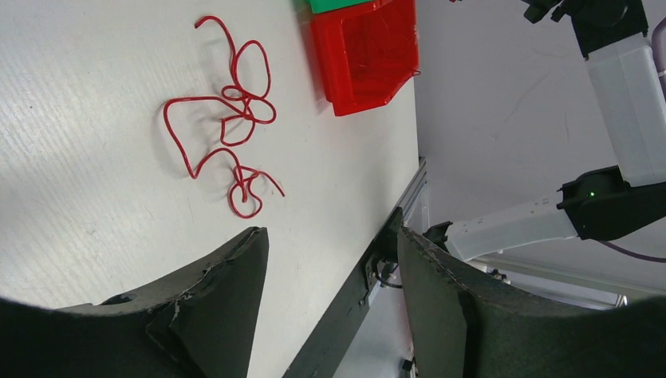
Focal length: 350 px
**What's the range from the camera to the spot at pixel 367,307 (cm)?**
66.8

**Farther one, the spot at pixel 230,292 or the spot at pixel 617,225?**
spot at pixel 617,225

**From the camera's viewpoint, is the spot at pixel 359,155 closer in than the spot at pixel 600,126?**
yes

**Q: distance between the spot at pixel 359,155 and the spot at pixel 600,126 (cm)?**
50.9

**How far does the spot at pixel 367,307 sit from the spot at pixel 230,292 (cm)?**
61.4

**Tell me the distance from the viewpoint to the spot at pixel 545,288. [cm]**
91.9

